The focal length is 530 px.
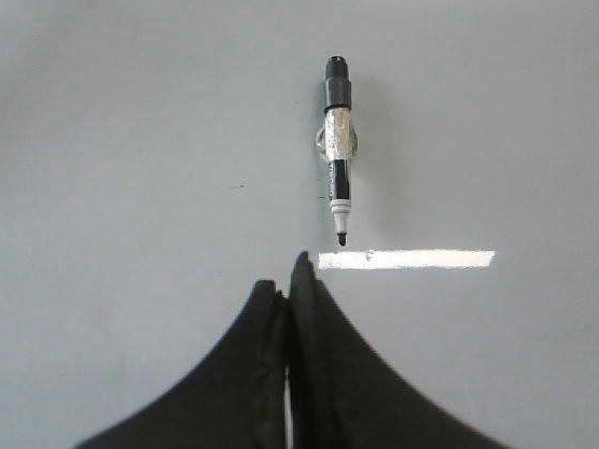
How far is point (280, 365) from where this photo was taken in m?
0.10

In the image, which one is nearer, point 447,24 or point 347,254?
point 347,254

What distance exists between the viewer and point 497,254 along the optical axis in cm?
37.3

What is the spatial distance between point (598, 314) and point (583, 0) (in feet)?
0.78

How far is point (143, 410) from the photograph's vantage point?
69mm

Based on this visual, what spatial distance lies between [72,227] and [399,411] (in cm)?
34.8

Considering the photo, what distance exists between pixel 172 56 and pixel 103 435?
37.3 cm

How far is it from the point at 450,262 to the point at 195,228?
0.592ft

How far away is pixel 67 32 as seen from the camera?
397mm

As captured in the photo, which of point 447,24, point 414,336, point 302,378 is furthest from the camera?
point 447,24

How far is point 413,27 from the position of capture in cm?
39.9

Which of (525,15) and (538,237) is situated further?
(525,15)

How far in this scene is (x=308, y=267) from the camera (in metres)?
0.12

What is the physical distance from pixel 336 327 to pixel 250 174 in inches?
11.39

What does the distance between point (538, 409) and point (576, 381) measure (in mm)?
32

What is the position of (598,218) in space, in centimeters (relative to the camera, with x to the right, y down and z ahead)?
(21.0, -0.5, 37.8)

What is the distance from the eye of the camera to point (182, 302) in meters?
0.36

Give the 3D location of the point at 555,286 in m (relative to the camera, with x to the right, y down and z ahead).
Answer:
(0.175, 0.043, 0.371)

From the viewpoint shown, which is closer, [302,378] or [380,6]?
[302,378]

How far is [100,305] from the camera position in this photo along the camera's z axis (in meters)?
0.36

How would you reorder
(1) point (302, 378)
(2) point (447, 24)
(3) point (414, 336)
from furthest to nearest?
1. (2) point (447, 24)
2. (3) point (414, 336)
3. (1) point (302, 378)

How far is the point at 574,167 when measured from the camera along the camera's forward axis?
38.4 centimetres

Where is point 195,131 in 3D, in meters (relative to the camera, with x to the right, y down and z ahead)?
(-0.076, -0.068, 0.385)
